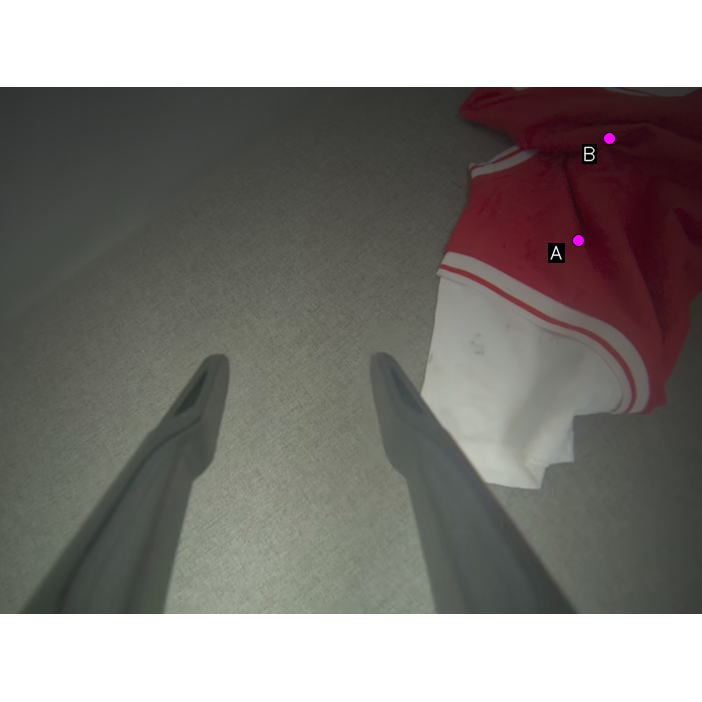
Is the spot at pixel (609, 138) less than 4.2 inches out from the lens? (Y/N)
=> N.
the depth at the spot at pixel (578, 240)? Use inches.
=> Roughly 9.5 inches.
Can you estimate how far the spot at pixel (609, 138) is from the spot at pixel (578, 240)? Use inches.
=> Roughly 2.8 inches.
